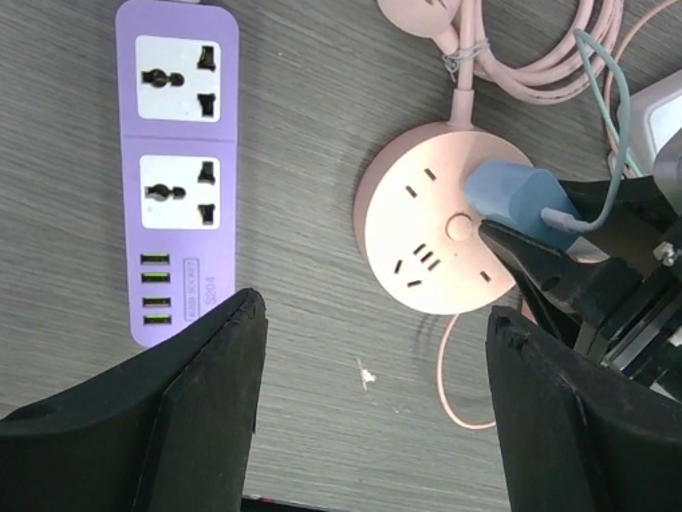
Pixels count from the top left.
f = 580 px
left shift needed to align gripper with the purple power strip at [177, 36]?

Yes.

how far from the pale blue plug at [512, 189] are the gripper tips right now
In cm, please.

About 12.4 cm.

